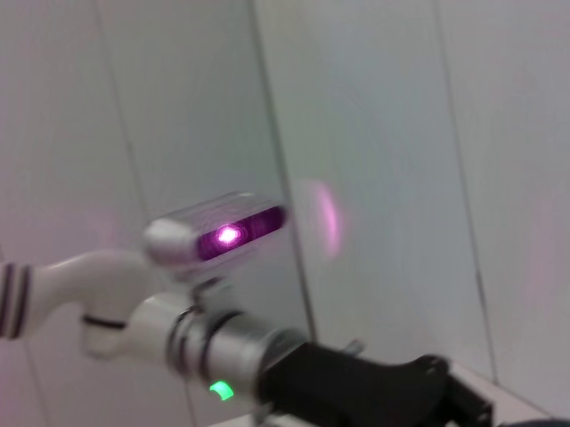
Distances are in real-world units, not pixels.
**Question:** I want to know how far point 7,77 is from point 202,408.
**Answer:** 0.94 metres

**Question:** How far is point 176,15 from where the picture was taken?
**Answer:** 1.34 metres

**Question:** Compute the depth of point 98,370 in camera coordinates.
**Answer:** 1.34 metres

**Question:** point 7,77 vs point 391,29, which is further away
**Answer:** point 7,77

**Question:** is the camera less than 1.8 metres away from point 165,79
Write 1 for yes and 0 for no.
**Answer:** 1

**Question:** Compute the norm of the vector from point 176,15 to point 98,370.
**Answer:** 0.90 metres

